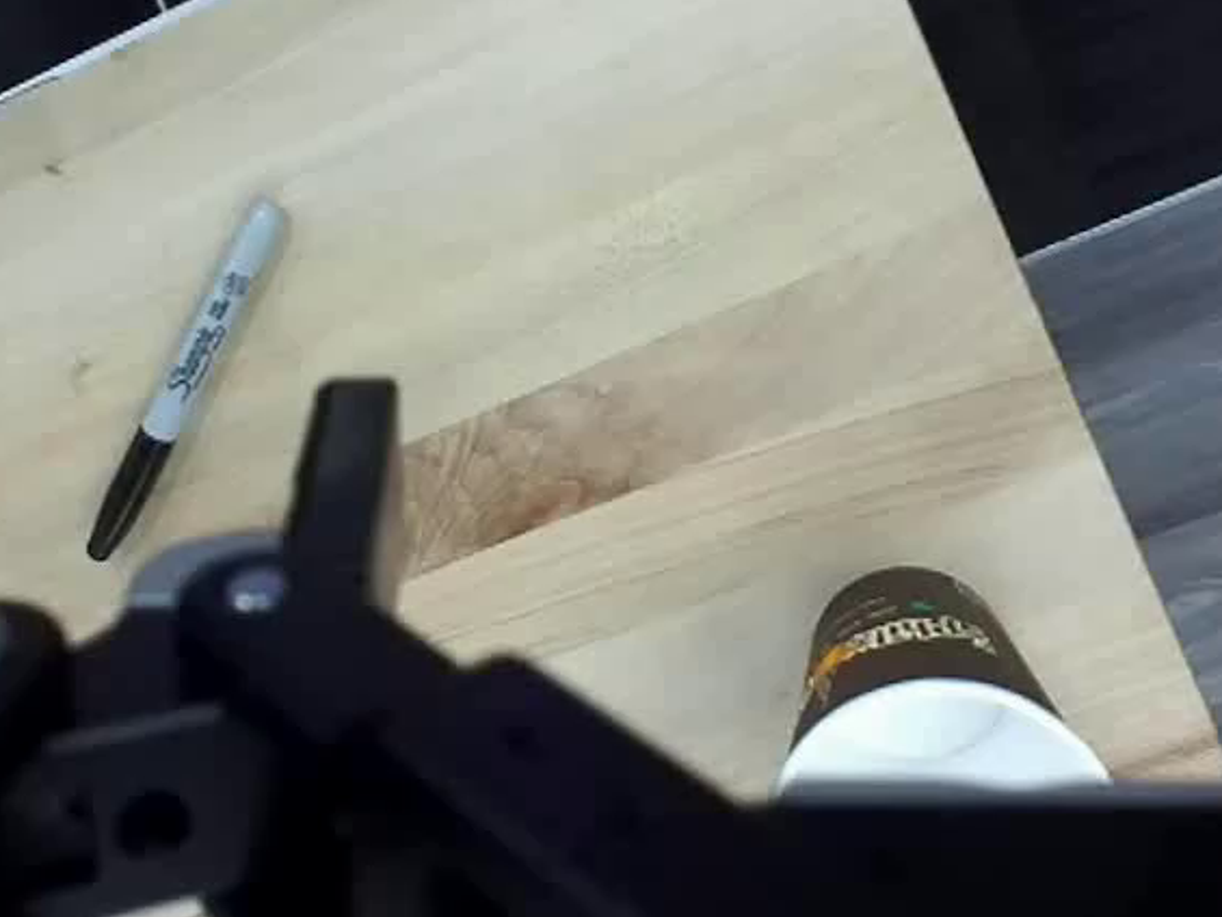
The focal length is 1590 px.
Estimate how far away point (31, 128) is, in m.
0.51
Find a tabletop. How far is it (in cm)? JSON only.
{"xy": [632, 37], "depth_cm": 47.5}
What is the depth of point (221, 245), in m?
0.51
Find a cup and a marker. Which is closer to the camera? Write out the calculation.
Cup: pixel (924, 684), depth ≈ 39.1 cm
Marker: pixel (184, 375), depth ≈ 50.4 cm
Comparison: 39.1 < 50.4
Answer: cup
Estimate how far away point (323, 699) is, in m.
0.10
